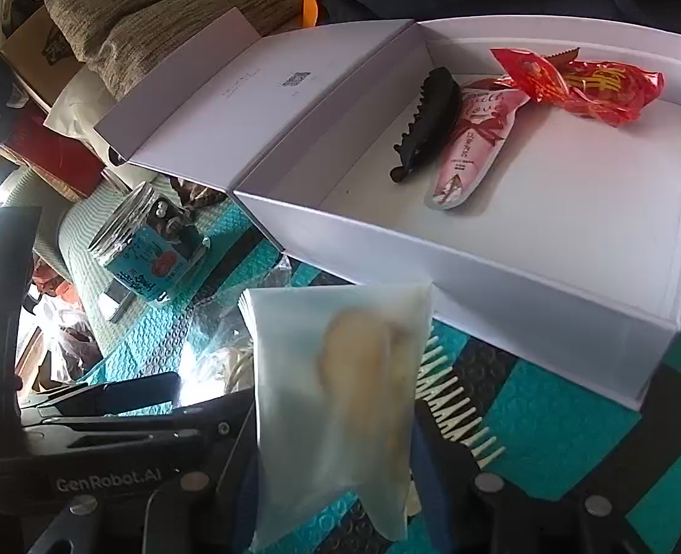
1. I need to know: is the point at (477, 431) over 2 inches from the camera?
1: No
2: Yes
2
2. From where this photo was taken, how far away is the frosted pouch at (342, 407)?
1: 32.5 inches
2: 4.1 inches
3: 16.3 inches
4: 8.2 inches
2
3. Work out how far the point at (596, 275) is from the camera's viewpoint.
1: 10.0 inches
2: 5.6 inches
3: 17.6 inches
2
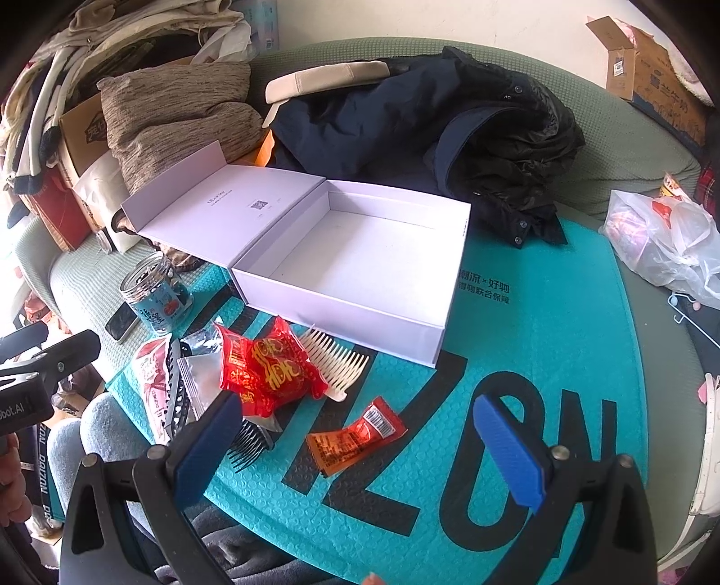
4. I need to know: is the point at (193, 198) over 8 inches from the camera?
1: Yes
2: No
1
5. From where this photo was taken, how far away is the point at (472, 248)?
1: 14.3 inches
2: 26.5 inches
1
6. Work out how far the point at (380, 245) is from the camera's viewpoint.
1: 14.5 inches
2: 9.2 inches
1
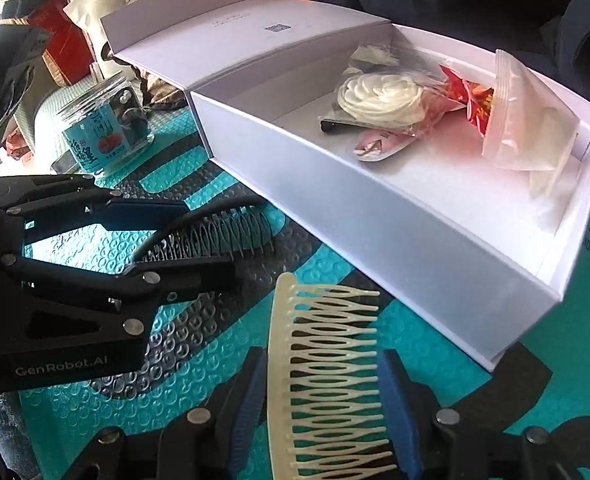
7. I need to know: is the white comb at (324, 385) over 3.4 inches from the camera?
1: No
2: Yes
2
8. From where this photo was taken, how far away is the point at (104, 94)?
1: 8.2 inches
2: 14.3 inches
1
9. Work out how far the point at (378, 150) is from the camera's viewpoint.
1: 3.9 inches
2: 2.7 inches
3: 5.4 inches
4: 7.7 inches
4
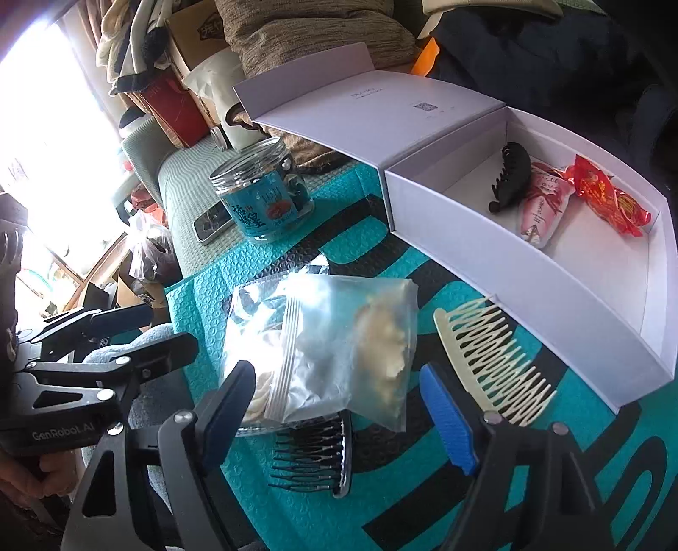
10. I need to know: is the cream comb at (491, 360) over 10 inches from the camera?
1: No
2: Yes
1
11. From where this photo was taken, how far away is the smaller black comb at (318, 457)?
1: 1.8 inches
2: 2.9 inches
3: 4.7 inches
3
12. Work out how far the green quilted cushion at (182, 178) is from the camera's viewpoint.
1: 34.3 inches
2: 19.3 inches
2
